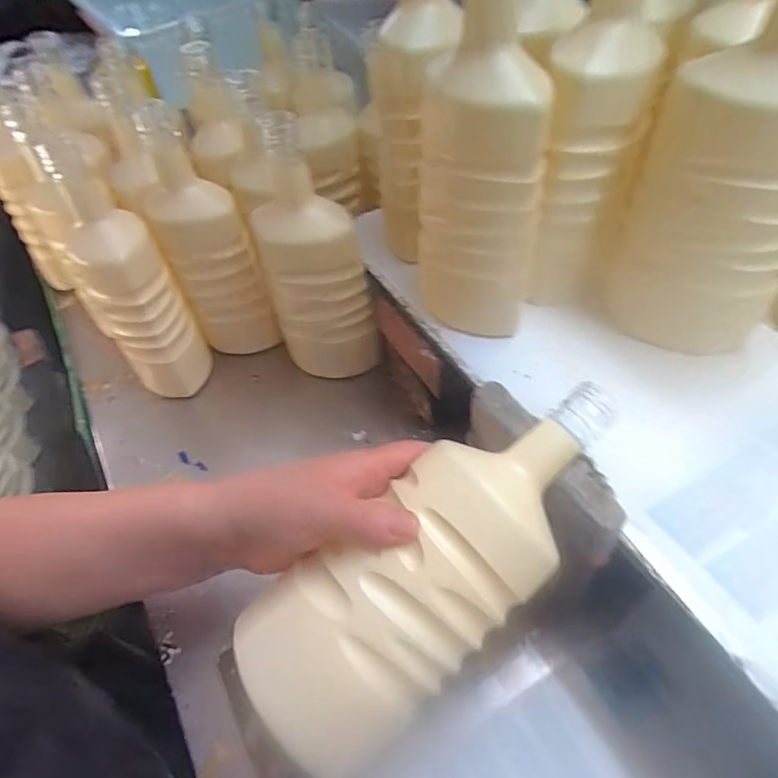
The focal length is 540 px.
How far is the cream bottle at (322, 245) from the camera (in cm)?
50.0
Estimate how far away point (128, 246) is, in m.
0.453
